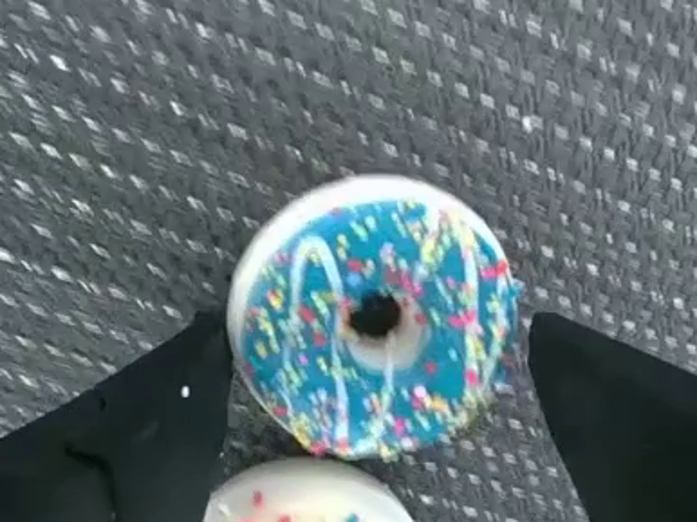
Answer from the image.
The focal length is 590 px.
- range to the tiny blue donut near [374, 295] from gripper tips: 0.6 in.
